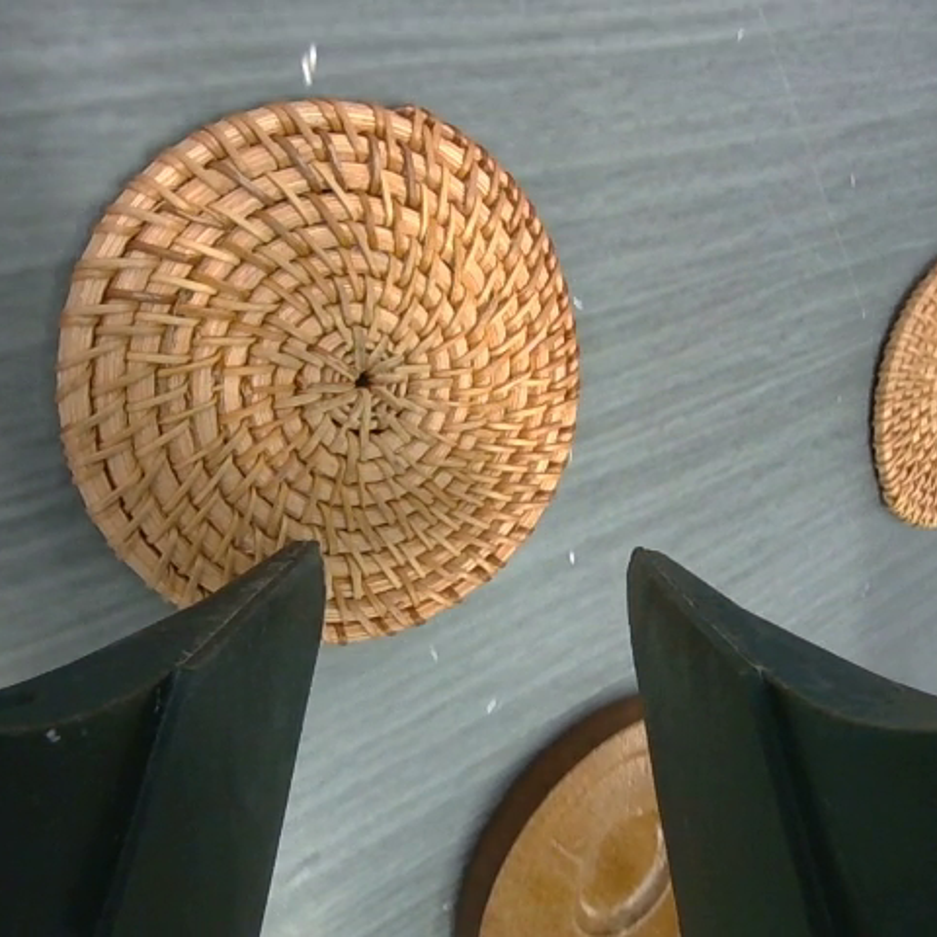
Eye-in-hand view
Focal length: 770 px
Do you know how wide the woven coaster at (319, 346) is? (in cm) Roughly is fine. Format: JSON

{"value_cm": 10}

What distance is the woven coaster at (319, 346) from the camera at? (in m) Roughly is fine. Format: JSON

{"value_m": 0.14}

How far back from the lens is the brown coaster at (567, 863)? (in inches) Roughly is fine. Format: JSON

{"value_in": 8}

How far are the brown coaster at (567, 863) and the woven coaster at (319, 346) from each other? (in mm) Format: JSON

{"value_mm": 155}

